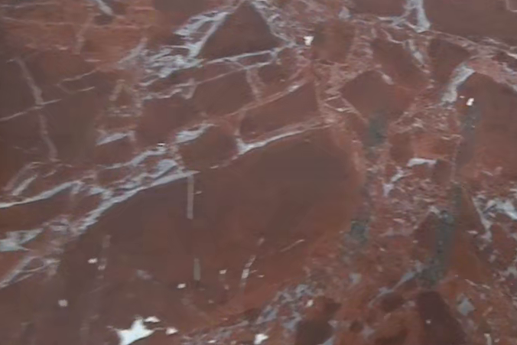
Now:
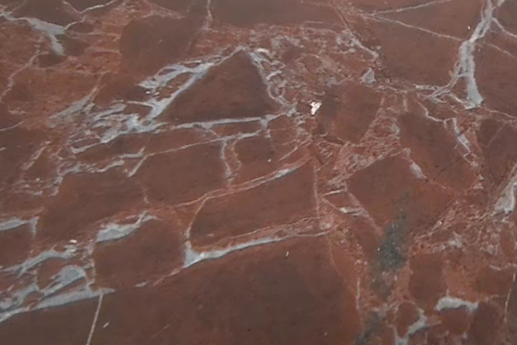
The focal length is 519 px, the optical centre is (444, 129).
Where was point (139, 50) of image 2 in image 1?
[168, 6]
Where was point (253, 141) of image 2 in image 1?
[268, 67]
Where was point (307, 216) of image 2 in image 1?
[315, 115]
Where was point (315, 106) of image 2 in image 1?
[308, 39]
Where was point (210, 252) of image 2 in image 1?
[255, 143]
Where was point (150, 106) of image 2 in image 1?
[188, 48]
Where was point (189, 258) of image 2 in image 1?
[242, 148]
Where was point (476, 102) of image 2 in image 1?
[425, 26]
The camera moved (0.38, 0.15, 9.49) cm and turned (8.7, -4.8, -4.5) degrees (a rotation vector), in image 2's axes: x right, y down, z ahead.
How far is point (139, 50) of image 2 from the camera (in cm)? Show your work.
Same point in image 1: (168, 6)
Lens distortion: small, but non-square pixels can throw off triangulation
Estimated depth ≈ 23.1 cm
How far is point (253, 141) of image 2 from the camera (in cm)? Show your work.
Same point in image 1: (268, 67)
Lens distortion: small
Without the rotation = (268, 67) rotated by (-8.7, 4.8, 4.5) degrees = (319, 135)
Shift in x = 319 - 253 = 66 px
Pixels from centre = 319 - 444 = -125 px
Depth = (focal length * move right - pixels from centre * move ahead) / shift = (519 * 0.38 - (-125) * 9.49) / 66 = (197.22 - (-1186.25)) / 66 = 1383.47 / 66 = 21.0 cm
